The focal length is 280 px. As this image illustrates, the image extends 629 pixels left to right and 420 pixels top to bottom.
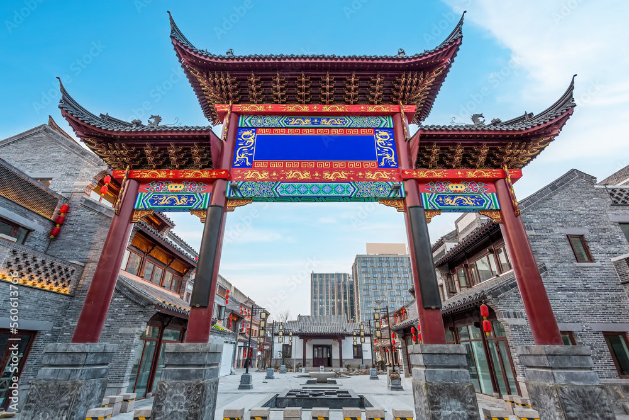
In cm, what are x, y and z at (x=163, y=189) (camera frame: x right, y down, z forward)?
(-409, -55, 769)

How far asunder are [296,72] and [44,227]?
11044 mm

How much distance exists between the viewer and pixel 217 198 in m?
7.30

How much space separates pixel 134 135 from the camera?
24.9ft

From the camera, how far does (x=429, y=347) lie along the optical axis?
5.82 meters

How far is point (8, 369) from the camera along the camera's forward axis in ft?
26.0

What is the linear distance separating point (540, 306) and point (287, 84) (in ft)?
28.5

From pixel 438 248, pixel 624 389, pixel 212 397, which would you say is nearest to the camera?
pixel 212 397

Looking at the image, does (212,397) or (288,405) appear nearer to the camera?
(212,397)

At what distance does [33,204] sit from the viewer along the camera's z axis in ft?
33.6

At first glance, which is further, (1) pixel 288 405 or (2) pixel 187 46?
(1) pixel 288 405

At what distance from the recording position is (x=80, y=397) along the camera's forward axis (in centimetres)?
557

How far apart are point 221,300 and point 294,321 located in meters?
15.3

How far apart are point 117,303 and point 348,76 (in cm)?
1138

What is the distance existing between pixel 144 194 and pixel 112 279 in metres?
2.27

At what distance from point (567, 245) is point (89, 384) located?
15494 mm

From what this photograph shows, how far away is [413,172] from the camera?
763 cm

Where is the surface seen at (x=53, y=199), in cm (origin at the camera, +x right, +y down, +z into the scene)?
(-1038, -40, 1128)

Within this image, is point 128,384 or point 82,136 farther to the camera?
point 128,384

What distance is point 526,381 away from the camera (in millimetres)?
6215

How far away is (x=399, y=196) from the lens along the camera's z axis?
7516 mm

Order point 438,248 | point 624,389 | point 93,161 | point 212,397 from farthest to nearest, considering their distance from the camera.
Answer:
1. point 438,248
2. point 93,161
3. point 624,389
4. point 212,397

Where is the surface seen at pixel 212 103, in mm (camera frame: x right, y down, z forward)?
(-3263, -3393, 9047)
